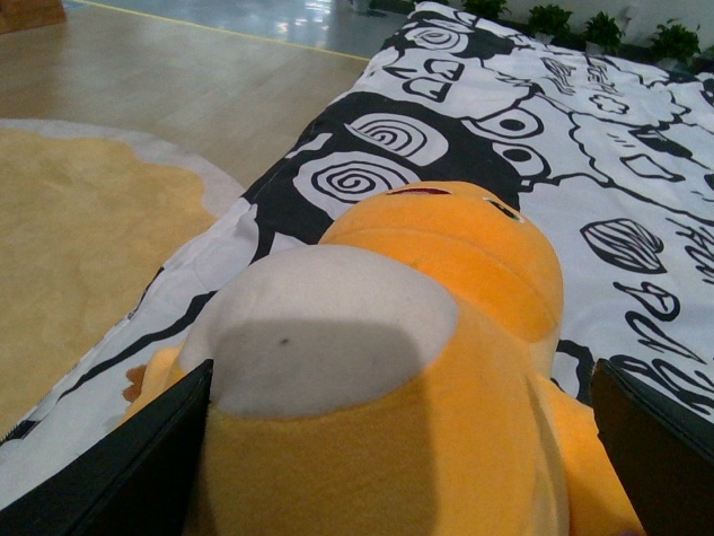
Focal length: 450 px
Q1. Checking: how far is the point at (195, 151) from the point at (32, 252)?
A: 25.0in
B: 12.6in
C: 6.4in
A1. A: 25.0in

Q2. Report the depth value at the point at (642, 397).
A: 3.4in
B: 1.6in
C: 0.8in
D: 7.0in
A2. A: 3.4in

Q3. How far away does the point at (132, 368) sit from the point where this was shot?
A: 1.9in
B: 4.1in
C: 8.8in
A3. C: 8.8in

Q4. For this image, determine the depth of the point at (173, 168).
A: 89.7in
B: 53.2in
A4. B: 53.2in

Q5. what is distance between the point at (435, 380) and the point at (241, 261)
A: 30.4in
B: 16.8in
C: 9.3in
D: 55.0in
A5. C: 9.3in

